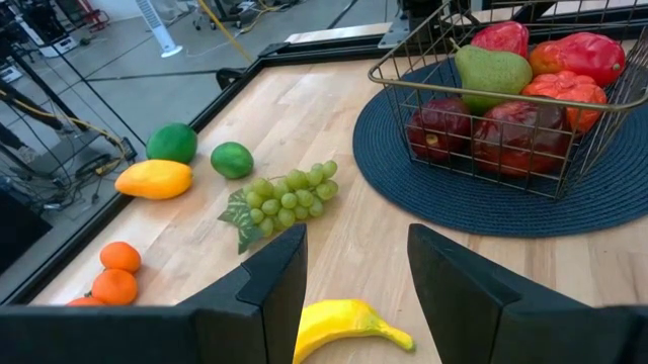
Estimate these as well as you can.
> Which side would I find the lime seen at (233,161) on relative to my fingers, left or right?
Hmm, left.
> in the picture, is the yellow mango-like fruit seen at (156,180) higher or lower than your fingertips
In the picture, the yellow mango-like fruit seen at (156,180) appears higher than the fingertips.
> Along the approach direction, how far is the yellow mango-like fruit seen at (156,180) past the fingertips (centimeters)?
Approx. 34.0 centimeters.
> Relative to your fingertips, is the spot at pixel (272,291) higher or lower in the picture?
In the picture, the spot at pixel (272,291) appears lower than the fingertips.
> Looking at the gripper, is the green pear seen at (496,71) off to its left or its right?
I'd say right.
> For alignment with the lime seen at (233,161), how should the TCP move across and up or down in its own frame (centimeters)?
In the tool frame, pointing the fingers straight at the lime seen at (233,161) calls for a shift of 14.1 centimeters left and 6.9 centimeters down.
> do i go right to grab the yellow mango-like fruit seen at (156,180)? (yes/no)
No
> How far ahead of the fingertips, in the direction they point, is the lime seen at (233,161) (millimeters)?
Something like 342 millimeters.
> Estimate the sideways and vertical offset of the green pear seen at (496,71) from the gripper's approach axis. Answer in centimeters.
To line the gripper up with the green pear seen at (496,71) in its own frame, it should move 14.9 centimeters right and 5.1 centimeters up.
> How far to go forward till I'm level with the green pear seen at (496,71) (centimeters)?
Still 22.8 centimeters.
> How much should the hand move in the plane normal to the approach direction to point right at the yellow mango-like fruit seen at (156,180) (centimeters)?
It's 25.3 centimeters left and 9.7 centimeters down in the gripper's frame.
